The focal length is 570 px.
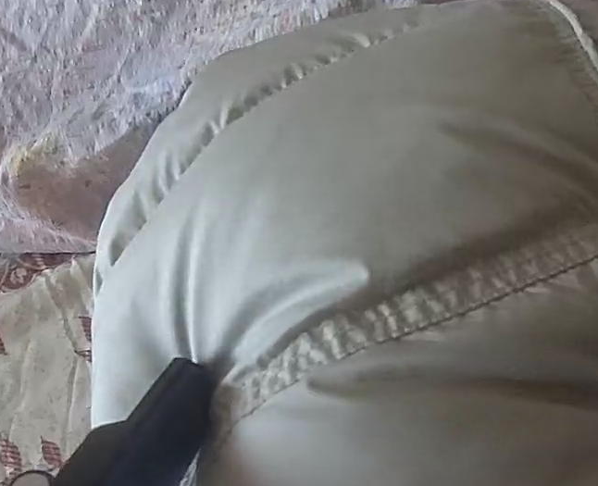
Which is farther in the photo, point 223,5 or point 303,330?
point 223,5

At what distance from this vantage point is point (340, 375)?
3.75 inches

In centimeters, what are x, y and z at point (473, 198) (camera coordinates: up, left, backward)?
(0.8, -3.1, -9.7)

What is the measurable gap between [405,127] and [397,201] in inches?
0.64

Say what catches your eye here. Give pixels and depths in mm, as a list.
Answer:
- puffy beige quilted jacket [456, 273]: 95 mm

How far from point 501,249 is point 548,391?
0.087ft

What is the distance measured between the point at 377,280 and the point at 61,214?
0.223 meters

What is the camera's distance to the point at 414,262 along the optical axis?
9.5 centimetres

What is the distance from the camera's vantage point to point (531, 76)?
108mm

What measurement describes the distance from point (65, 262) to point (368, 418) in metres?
0.250

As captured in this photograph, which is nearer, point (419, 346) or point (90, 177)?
point (419, 346)

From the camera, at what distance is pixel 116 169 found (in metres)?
0.259

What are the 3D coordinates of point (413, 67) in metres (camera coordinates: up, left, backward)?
(0.037, -0.023, -0.114)

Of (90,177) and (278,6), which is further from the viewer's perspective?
(90,177)

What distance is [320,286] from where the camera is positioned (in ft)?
0.327

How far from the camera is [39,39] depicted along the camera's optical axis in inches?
10.52

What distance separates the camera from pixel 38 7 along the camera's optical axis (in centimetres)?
26.5

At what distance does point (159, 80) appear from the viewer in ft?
0.800
